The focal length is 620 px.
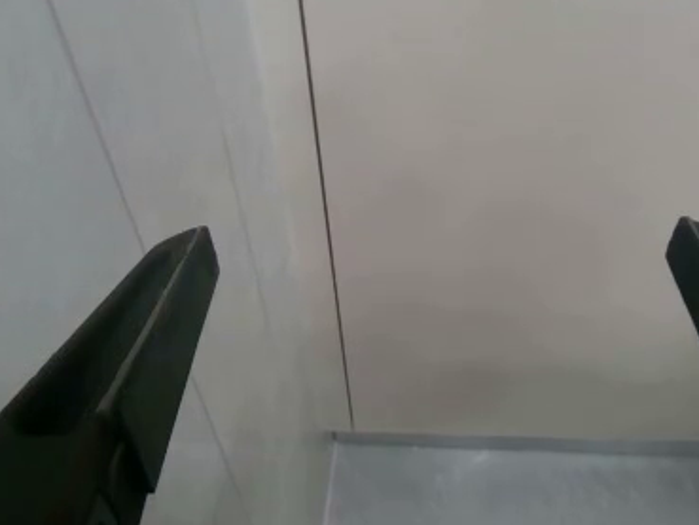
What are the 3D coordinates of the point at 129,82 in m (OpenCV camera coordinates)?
(-0.079, -0.065, 0.229)

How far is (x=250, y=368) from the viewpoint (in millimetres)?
406

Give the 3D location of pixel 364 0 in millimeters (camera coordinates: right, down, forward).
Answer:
(9, -155, 368)

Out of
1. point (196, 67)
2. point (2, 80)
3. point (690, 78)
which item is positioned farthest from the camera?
point (690, 78)

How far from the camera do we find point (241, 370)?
0.39 metres

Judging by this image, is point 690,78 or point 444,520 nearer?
point 690,78

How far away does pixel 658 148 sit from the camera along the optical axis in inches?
16.44

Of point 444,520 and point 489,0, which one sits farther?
point 444,520

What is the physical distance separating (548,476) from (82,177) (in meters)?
0.70

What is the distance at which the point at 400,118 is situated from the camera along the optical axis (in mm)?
419

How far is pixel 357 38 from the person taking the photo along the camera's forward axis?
15.11 inches

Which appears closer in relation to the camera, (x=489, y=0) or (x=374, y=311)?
(x=489, y=0)

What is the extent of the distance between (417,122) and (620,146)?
0.14 m

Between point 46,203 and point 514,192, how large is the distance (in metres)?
0.34

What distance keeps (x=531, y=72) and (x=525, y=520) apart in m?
0.54

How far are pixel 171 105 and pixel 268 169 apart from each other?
6.83 inches

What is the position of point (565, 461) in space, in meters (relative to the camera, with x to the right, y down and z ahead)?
(0.275, 0.253, 0.760)

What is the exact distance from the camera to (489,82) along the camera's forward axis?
0.40 metres

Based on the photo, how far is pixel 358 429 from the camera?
69.6 centimetres

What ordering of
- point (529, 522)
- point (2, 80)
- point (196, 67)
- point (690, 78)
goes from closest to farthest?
point (2, 80) → point (196, 67) → point (690, 78) → point (529, 522)

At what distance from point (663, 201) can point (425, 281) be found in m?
0.20

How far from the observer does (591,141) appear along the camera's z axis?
41.8 cm

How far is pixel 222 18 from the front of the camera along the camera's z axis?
338 millimetres
